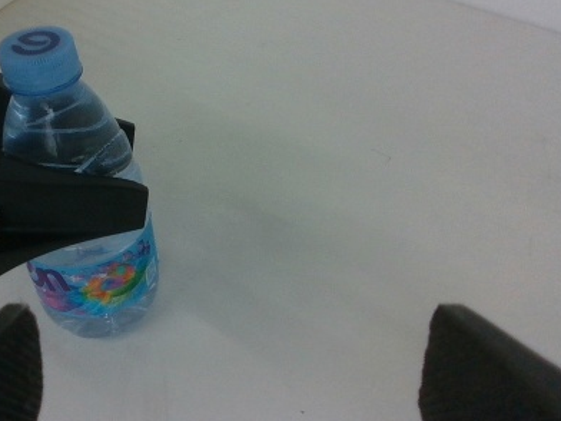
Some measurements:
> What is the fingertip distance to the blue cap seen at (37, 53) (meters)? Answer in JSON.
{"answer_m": 0.167}
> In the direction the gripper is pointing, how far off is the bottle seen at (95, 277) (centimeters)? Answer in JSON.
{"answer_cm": 17.8}
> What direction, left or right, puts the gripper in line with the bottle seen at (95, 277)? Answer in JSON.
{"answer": "left"}
